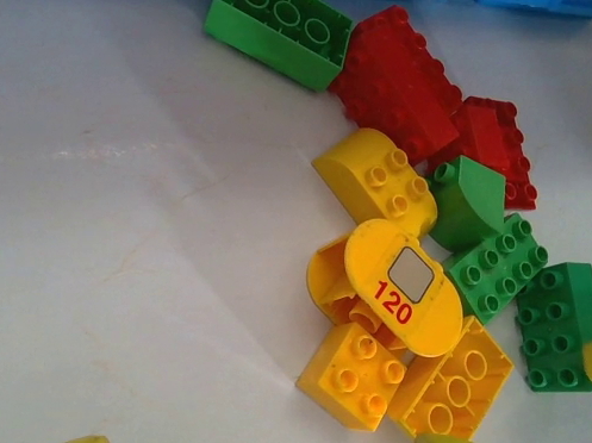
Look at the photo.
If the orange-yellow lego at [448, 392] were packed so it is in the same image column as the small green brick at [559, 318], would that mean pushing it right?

yes

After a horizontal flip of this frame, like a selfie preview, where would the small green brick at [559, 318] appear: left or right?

left

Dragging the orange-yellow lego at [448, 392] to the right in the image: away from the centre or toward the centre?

away from the centre

